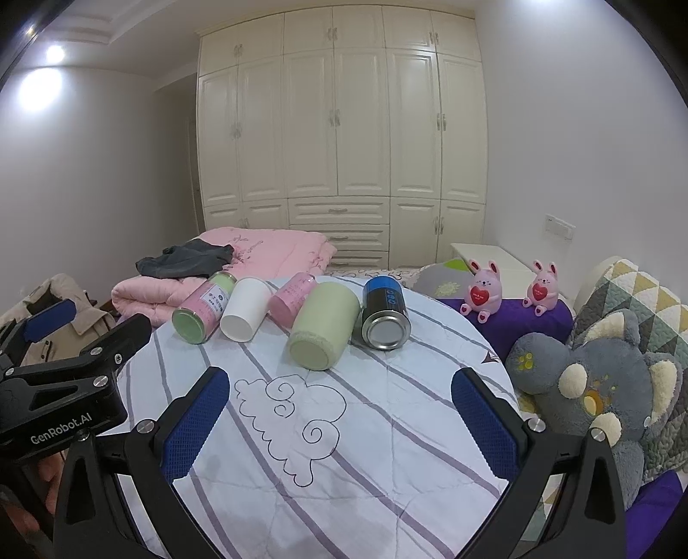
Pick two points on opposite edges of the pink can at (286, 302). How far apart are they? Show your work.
Physical size ≈ 9.0 cm
Edges: (275, 321), (305, 272)
Size in pixels = √((305 - 275)² + (321 - 272)²) = 57 px
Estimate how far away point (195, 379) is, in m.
0.294
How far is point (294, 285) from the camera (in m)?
0.404
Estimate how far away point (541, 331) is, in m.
0.624
